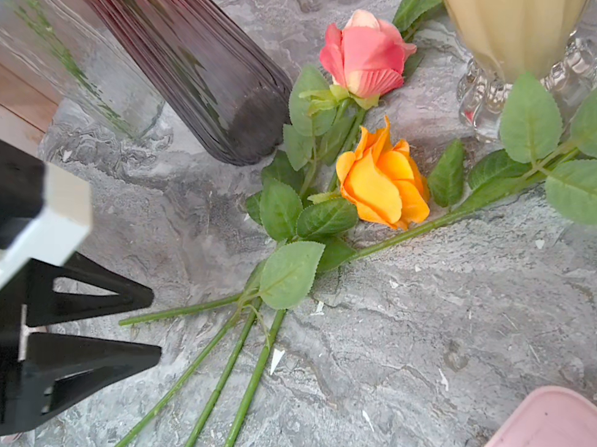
closest between point [117, 145] and point [563, 344] - Point [563, 344]
point [580, 213] compared to the purple vase @ [174, 50], nearer - Point [580, 213]
distance from camera to point [4, 166] - 17.0 cm
closer to viewer point [485, 121] vs point [204, 206] - Point [485, 121]
distance camera to point [354, 369] - 28.0 cm
point [117, 145] → the purple vase @ [174, 50] length - 29.3 cm
point [485, 121] distance from point [4, 166] - 28.1 cm
